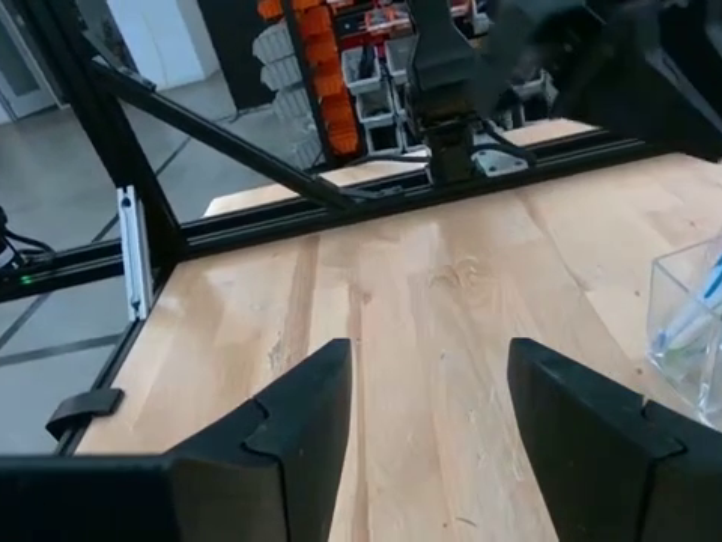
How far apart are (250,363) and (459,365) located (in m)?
0.177

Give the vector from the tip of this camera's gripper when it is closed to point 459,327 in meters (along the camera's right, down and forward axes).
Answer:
(0.065, 0.027, 0.283)

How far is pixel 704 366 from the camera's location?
0.284 m

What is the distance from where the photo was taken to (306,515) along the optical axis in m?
0.069

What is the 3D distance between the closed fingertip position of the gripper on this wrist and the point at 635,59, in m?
0.179

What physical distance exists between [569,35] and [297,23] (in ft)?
7.591

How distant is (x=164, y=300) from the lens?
542 millimetres

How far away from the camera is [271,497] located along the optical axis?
55 millimetres

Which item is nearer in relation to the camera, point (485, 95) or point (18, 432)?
point (485, 95)

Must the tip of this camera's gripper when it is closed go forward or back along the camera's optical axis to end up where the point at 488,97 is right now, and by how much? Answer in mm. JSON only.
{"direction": "forward", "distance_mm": 98}

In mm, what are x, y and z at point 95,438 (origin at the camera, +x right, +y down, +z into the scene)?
(-208, 132, 387)

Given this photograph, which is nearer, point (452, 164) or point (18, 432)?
point (452, 164)

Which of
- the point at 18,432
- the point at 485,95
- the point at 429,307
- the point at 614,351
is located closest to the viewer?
the point at 485,95

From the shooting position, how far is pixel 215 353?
0.441 metres

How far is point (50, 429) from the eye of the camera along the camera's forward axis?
41.1 centimetres

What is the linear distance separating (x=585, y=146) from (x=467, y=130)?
0.501 feet

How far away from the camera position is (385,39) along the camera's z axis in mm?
2003

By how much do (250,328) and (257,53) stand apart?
2.323m

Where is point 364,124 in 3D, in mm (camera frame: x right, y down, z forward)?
(19, -654, 2176)

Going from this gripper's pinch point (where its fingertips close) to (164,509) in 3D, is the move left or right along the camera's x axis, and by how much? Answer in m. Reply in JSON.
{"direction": "left", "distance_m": 0.030}

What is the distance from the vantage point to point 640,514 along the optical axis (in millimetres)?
59

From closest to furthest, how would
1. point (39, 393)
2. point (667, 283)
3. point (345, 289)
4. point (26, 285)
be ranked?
point (667, 283), point (345, 289), point (26, 285), point (39, 393)

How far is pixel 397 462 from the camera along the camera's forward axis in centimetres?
30.4

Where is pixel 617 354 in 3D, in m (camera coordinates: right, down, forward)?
(0.179, 0.058, 0.330)

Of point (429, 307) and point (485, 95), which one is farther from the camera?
point (429, 307)

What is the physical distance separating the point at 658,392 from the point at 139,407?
0.388 meters

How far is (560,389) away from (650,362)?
0.964 feet
